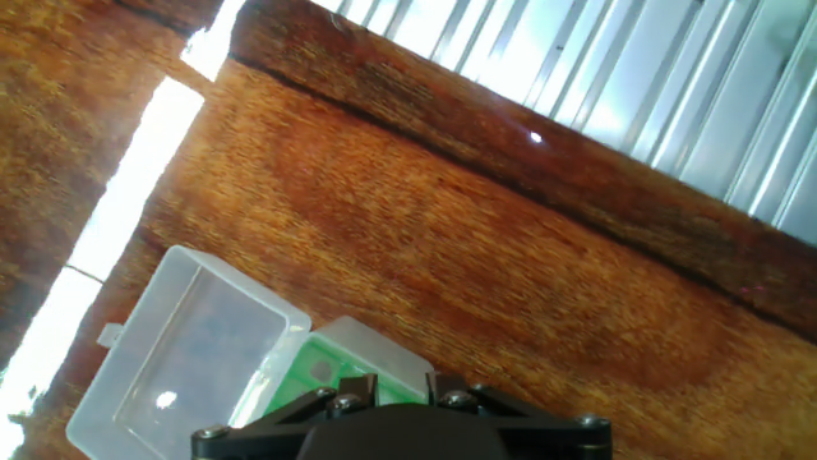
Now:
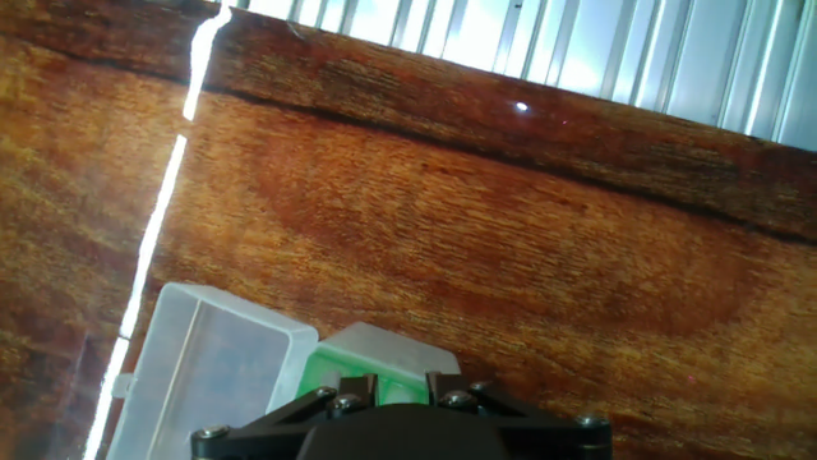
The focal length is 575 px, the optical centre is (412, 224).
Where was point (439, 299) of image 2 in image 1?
[429, 310]
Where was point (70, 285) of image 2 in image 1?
[69, 224]
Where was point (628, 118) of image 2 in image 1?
[642, 176]
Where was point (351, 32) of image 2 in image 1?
[395, 38]
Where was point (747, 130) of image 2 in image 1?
[751, 211]
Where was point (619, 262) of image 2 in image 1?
[607, 309]
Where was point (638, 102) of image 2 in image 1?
[655, 164]
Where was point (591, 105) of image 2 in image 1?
[610, 156]
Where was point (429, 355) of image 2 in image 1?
[409, 362]
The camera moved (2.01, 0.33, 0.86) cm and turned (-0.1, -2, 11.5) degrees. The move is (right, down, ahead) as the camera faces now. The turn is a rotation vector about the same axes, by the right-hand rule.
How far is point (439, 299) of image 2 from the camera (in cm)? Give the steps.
In image 1: (429, 310)
Lens distortion: small
Corrected for the turn = (429, 310) rotated by (0.1, 2, -11.5) degrees = (466, 302)
Parallax in x = 466 − 439 = 27 px
Pixels from centre = 466 − 412 = 54 px
Depth = (focal length × move right − pixels from centre × move ahead) / parallax = (575 × 2.01 − 54 × 0.86) / 27 = (1155.75 − 46.44) / 27 = 1109.31 / 27 = 41.1 cm
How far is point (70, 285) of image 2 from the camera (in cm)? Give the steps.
In image 1: (69, 224)
Lens distortion: small
Corrected for the turn = (69, 224) rotated by (0.1, 2, -11.5) degrees = (102, 288)
Parallax in x = 102 − 70 = 32 px
Pixels from centre = 102 − 412 = -310 px
Depth = (focal length × move right − pixels from centre × move ahead) / parallax = (575 × 2.01 − (-310) × 0.86) / 32 = (1155.75 − (-266.6)) / 32 = 1422.35 / 32 = 44.4 cm
